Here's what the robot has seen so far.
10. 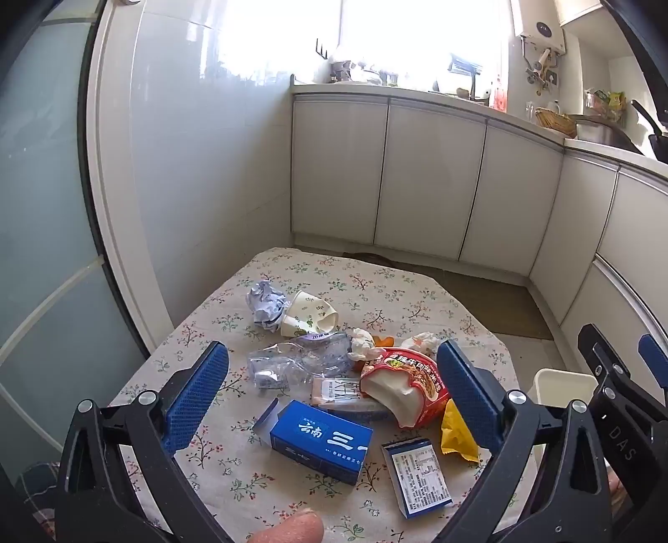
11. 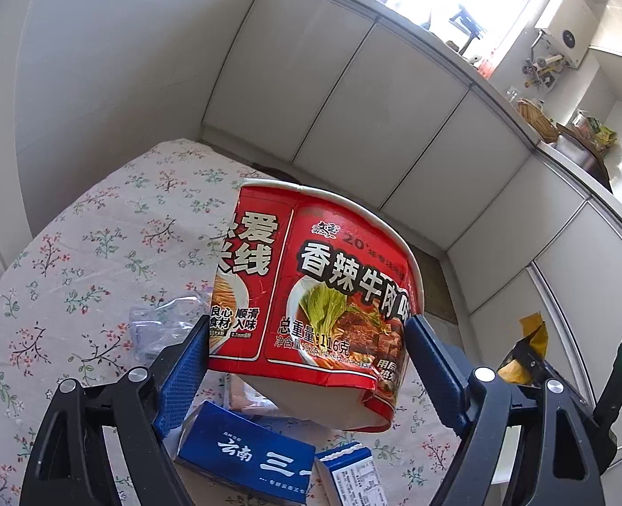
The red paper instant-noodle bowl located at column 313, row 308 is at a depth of 0.093 m.
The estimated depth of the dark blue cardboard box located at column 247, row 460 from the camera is 0.161 m.
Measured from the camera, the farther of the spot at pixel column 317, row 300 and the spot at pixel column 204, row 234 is the spot at pixel column 204, row 234.
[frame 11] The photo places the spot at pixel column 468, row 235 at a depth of 1.069 m.
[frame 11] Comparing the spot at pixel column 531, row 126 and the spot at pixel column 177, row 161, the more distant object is the spot at pixel column 531, row 126.
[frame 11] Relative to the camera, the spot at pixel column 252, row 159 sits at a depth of 1.037 m.
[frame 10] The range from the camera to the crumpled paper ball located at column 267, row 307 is 0.402 m.
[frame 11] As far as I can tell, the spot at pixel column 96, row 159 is 0.426 m from the camera.
